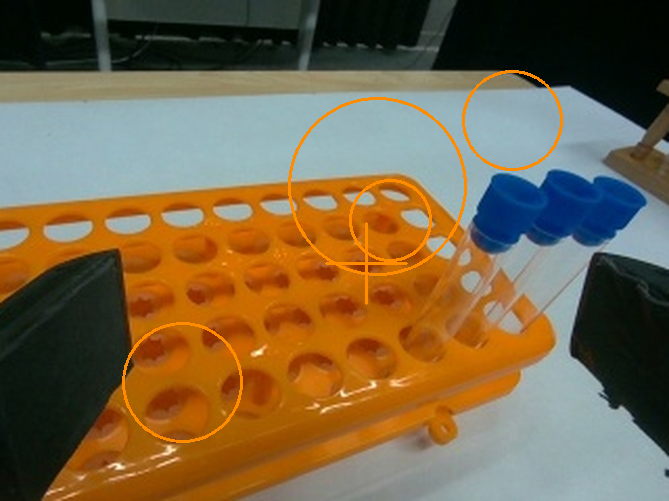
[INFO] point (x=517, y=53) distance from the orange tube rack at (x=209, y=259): 1.37 m
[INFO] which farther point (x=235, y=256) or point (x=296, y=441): point (x=235, y=256)
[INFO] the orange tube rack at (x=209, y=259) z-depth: 0.18 m
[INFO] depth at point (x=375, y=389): 0.15 m
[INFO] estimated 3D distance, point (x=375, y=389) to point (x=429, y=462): 0.06 m
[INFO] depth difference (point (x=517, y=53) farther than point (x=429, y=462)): 1.11 m
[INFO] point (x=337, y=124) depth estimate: 0.40 m
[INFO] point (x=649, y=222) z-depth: 0.39 m
